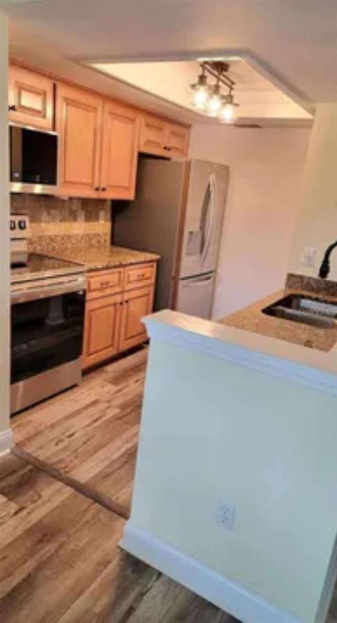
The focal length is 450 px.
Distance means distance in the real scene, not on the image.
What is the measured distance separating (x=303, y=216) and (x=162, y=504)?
2.11 meters

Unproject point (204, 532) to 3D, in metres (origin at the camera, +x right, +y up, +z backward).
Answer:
(0.13, -0.83, -1.69)

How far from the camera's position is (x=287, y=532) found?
1.50 meters

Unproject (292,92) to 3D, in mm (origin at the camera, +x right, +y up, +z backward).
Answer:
(729, 1285, -2631)

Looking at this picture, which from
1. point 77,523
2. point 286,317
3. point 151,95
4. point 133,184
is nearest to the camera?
point 77,523

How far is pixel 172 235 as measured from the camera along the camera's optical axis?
3934mm

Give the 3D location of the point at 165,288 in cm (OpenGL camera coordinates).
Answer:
(-3, 21, -409)

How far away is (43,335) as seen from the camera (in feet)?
9.50

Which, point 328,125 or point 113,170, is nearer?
point 328,125

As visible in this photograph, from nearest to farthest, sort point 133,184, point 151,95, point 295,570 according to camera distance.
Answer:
point 295,570
point 151,95
point 133,184

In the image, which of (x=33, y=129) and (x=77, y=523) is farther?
(x=33, y=129)

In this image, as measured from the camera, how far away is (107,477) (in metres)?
2.37

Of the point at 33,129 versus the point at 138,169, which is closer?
the point at 33,129

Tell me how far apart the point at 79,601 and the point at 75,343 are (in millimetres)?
1775

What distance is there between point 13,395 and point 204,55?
2.17m

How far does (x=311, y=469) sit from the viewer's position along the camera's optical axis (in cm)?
142

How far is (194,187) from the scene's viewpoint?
3885 millimetres

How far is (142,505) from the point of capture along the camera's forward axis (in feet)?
6.03

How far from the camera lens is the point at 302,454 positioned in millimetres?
1426

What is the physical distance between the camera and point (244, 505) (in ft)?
5.20

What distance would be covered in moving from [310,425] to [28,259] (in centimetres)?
243

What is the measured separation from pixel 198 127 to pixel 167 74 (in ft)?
4.18

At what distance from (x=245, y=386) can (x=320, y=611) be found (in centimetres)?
82
